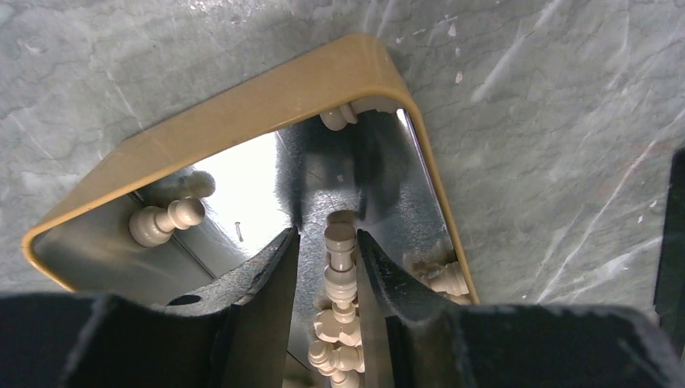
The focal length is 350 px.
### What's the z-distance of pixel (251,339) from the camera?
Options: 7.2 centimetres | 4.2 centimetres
7.2 centimetres

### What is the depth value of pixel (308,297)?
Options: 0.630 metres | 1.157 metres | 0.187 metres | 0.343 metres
0.187 metres

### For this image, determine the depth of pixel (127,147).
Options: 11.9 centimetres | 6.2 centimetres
11.9 centimetres

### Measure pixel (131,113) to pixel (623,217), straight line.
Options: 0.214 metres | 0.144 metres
0.214 metres

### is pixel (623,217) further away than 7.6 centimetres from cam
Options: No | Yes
Yes

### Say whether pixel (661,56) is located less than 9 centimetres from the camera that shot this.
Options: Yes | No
No

